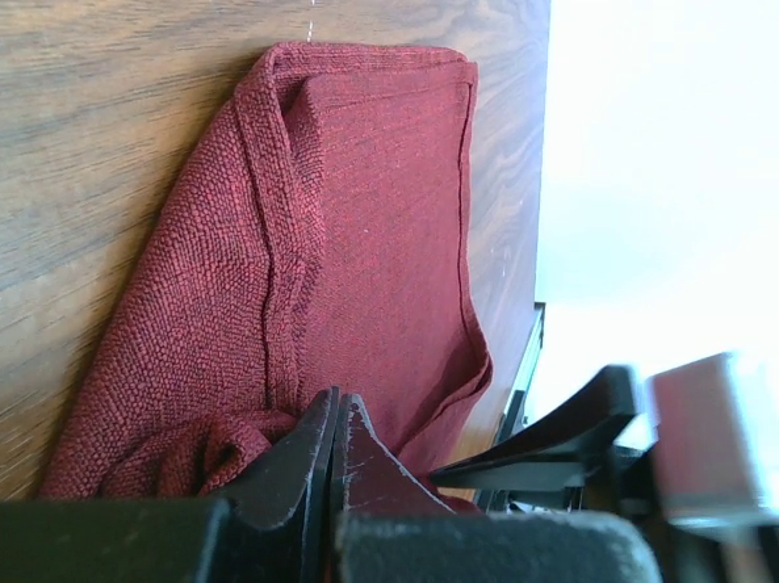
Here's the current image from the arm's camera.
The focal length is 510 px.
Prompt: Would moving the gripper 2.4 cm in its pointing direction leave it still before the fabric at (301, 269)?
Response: no

